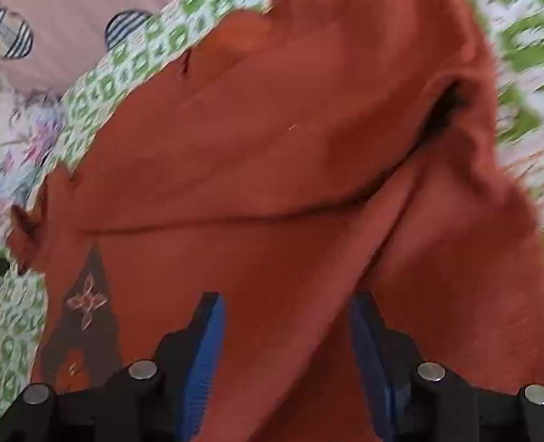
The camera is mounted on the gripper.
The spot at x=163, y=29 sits 46.0 cm from the camera.
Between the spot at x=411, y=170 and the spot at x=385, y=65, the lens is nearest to the spot at x=411, y=170.
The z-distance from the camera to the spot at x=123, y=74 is 51.1 cm.
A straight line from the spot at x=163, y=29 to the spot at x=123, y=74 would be 10.4 cm long.
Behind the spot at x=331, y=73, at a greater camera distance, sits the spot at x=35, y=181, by 38.9 cm.
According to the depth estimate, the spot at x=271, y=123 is 26.5 cm from the camera.
